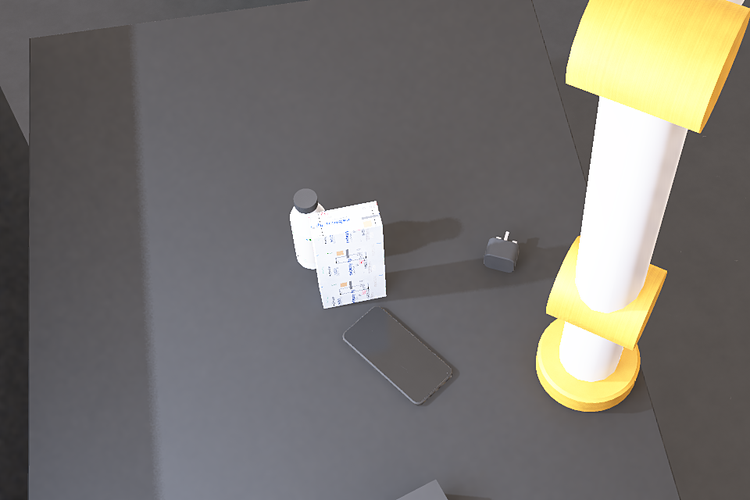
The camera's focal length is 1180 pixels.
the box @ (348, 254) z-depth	1.45 m
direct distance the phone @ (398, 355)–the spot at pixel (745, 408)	1.06 m
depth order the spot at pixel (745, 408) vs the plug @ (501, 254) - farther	the spot at pixel (745, 408)
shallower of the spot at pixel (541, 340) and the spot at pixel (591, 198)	the spot at pixel (591, 198)
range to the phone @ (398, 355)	1.51 m
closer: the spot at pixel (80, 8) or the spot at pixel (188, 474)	the spot at pixel (188, 474)
